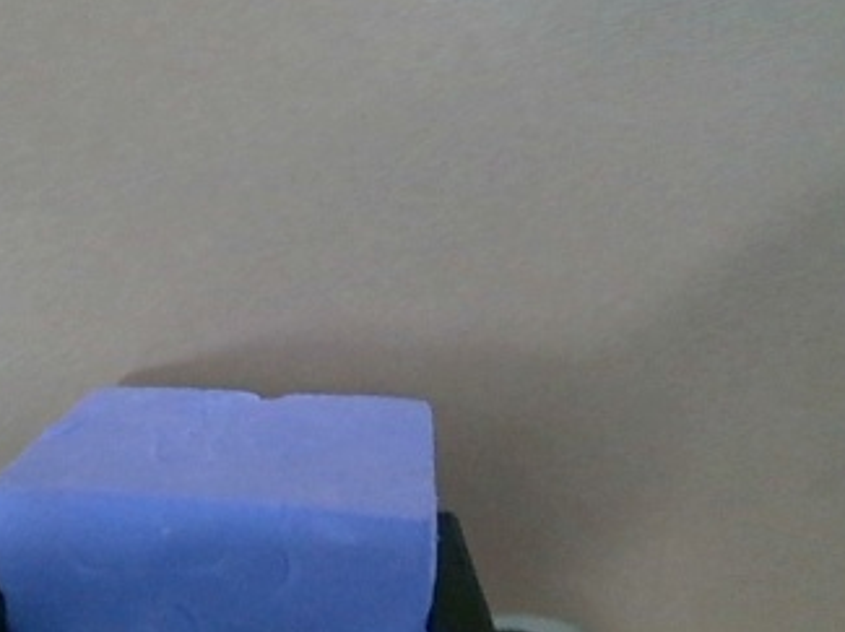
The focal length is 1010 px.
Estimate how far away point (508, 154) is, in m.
0.181
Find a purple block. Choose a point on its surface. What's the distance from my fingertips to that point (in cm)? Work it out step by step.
Where the fingertips would meet: pixel (231, 555), depth ~ 16.4 cm
Purple block: pixel (214, 560), depth ~ 12.6 cm
Forward = object depth - fingertip depth = 12.6 - 16.4 = -3.8 cm
Right of the fingertips ~ 0.0 cm
Down from the fingertips ~ -1.3 cm
Distance = sqrt(forward**2 + right**2 + down**2) = sqrt((-3.8)**2 + 0.0**2 + (-1.3)**2) = 4.0 cm
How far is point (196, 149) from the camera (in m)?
0.187
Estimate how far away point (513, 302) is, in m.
0.182
